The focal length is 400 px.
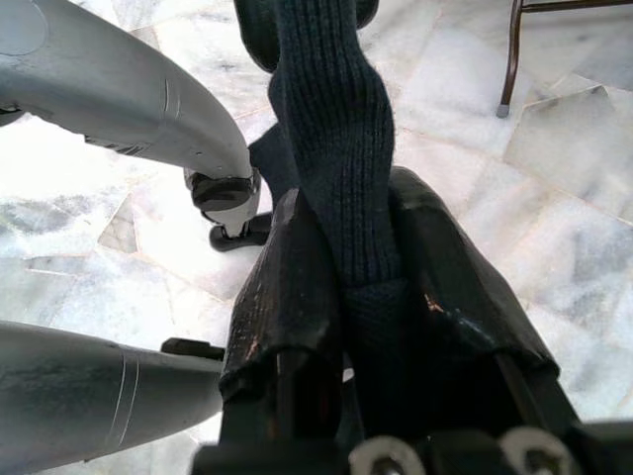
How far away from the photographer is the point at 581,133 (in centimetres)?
89.7

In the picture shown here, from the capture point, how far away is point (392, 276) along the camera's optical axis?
0.062 meters

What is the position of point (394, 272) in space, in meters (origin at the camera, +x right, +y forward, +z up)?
(0.012, 0.062, -0.006)

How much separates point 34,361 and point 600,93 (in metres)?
1.148

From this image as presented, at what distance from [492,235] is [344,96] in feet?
2.816

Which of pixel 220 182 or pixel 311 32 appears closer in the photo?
pixel 311 32

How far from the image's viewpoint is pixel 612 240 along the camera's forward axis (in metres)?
0.826

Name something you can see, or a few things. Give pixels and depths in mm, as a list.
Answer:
- dark knit fabric (331, 130): 65 mm

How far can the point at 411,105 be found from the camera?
929 millimetres

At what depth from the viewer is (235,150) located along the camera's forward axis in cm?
42.7

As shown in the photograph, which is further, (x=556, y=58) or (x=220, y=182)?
(x=556, y=58)

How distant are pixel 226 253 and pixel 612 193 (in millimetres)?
845

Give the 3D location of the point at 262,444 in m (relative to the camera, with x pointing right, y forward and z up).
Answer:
(-0.009, 0.059, -0.032)

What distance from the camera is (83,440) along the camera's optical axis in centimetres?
26.4

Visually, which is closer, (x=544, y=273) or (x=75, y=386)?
(x=75, y=386)

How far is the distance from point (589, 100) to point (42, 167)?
4.298ft

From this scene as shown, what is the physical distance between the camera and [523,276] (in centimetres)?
81.2

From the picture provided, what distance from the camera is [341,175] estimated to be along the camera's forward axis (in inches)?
2.52
